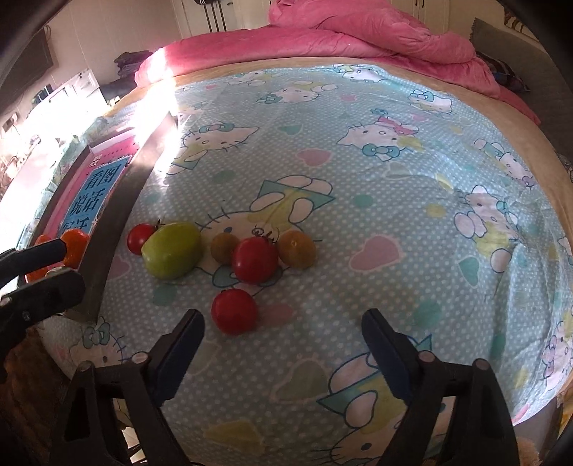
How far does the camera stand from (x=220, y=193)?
19.1 centimetres

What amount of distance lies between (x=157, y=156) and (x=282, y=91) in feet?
0.74

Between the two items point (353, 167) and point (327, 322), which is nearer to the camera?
point (327, 322)

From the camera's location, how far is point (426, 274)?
12.7 cm

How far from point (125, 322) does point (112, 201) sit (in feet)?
0.40

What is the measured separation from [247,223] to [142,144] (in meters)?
0.18

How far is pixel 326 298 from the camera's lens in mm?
132

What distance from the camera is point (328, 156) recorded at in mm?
201

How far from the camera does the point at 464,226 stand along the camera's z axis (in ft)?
0.47

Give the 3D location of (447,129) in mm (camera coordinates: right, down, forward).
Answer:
(244, -182, 223)

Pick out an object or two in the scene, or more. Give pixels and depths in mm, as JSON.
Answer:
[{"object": "pale blue cartoon-cat bedsheet", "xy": [412, 222], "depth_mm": 150}]

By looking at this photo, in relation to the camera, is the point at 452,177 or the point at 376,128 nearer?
the point at 452,177

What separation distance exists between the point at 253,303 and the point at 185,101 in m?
0.44

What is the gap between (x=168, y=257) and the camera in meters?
0.14

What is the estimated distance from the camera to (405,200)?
0.16m

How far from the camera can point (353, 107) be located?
9.90 inches

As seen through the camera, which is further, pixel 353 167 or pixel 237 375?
pixel 353 167

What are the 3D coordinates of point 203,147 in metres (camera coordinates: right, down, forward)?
(-0.097, -0.124, 0.232)
